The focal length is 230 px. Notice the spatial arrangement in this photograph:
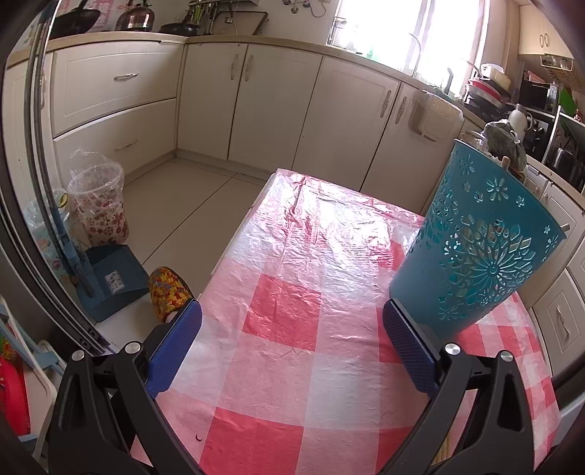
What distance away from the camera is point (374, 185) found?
1.077 metres

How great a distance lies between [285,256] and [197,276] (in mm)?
571

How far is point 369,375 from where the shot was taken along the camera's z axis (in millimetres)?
137

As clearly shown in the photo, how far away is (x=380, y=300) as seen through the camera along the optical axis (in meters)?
0.198

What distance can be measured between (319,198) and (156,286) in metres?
0.447

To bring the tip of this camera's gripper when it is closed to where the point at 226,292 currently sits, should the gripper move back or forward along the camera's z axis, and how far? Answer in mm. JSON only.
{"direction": "forward", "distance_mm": 30}

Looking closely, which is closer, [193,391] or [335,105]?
[193,391]

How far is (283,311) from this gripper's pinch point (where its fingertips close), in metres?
0.041

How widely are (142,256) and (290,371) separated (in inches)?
29.43

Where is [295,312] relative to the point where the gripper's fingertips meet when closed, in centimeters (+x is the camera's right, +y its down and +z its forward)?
(0.4, 2.4, 3.7)

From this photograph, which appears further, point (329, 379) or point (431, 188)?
point (431, 188)

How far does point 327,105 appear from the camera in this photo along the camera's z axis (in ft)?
2.944

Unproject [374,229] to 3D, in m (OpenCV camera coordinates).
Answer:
(0.113, -0.011, 0.288)

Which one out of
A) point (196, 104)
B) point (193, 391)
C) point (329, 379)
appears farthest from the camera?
point (196, 104)

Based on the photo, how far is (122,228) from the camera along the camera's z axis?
64.2 cm

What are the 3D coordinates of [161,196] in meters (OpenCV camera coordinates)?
(-0.616, -0.197, 0.934)

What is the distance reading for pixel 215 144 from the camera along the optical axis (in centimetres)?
113.6

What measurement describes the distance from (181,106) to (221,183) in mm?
538

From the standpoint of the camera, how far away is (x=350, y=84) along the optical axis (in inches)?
32.05

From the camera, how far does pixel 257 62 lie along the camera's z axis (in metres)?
0.822

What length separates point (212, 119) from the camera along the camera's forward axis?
1045mm

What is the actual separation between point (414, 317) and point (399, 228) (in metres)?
0.173

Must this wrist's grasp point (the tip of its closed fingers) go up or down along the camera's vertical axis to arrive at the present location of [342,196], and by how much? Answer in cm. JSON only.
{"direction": "up", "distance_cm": 9.6}

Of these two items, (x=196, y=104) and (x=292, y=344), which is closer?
(x=292, y=344)

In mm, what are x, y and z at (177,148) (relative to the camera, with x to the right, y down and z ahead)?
(-698, -549, 1190)

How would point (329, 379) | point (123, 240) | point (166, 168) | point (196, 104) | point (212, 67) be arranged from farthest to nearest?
point (166, 168) > point (196, 104) > point (212, 67) > point (123, 240) > point (329, 379)

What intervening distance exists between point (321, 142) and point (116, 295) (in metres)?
1.035
